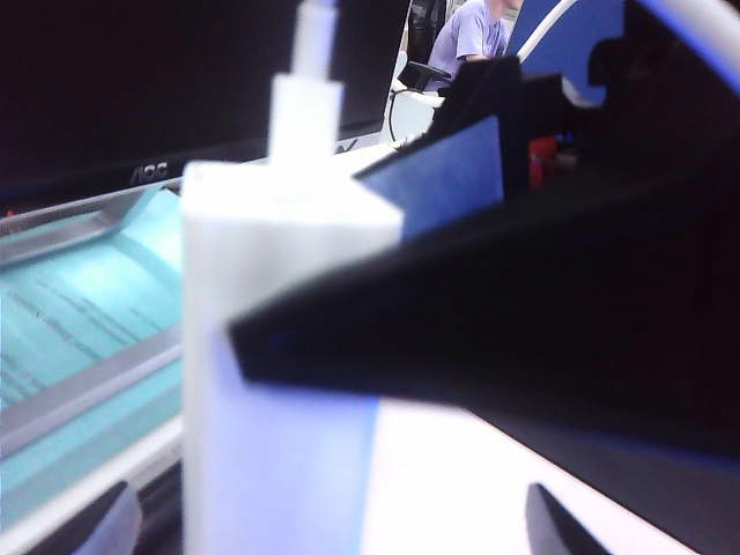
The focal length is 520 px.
Measured from the camera, the spot at pixel (430, 528) is 14.1 inches away.
The range from the camera to the spot at pixel (389, 264) is 2.7 inches.
When the spot at pixel (165, 352) and the spot at pixel (525, 386) are compared by camera distance, the farther is the spot at pixel (165, 352).
Looking through the camera, the spot at pixel (576, 287) is about 2.6 inches away.
The distance from the camera to the spot at pixel (628, 317) is 2.6 inches.
The distance between the lens and the spot at pixel (526, 250) is 2.5 inches.
